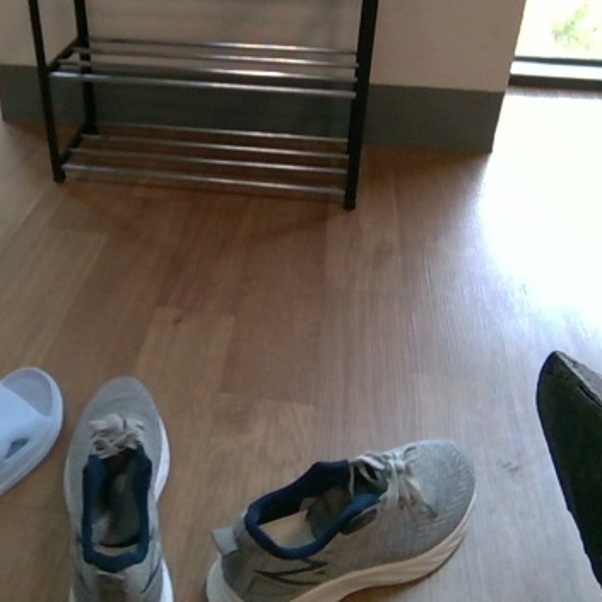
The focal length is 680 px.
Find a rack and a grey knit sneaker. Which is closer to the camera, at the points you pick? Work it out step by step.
Rack: pixel (274, 161), depth ≈ 125.5 cm
Grey knit sneaker: pixel (368, 520), depth ≈ 55.7 cm
Comparison: 55.7 < 125.5
Answer: grey knit sneaker
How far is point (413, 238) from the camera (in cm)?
104.4
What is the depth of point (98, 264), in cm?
98.6
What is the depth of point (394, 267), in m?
0.977
